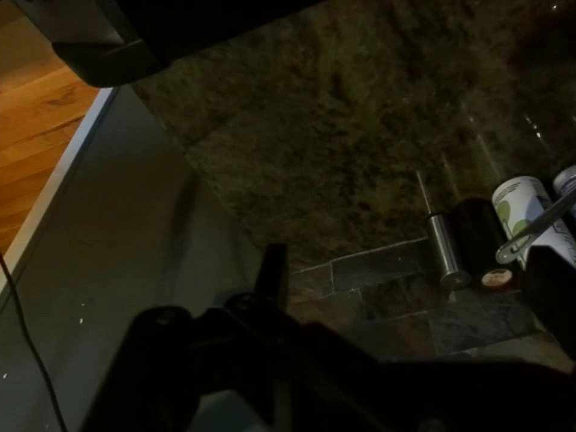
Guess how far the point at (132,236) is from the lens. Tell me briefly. Roughly 73.9 cm.
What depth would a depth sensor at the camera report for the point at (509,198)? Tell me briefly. Roughly 43.5 cm from the viewpoint.
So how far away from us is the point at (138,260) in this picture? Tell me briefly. Estimated at 69.4 cm.
